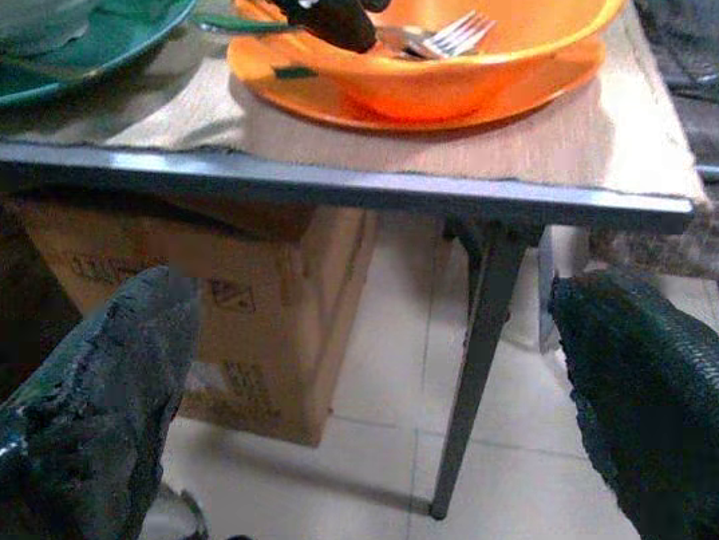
Operator: Depth reading at the spot at [279, 74]?
A) 6.3 inches
B) 11.5 inches
C) 20.8 inches
Robot: B)
Operator: What's the z-distance of the spot at [572, 208] from the camera?
A) 9.5 inches
B) 6.6 inches
Robot: A)
Operator: What is the range offset of the spot at [97, 39] behind the spot at [293, 184]?
A) 1.5 inches
B) 0.7 inches
C) 6.1 inches
D) 3.0 inches
Robot: D)
Operator: Depth to the spot at [280, 386], please.
A) 115.4 inches
B) 58.0 inches
C) 14.7 inches
D) 29.2 inches
Robot: D)
Operator: Depth ordering question: the spot at [166, 95] in front of the spot at [327, 271] relative to the camera?
A) Yes
B) No
Robot: A)
